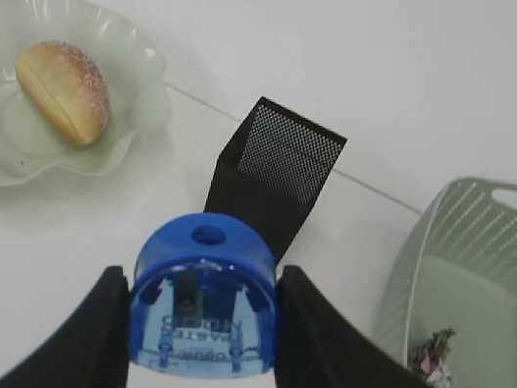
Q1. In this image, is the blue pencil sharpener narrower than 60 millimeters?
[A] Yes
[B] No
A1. A

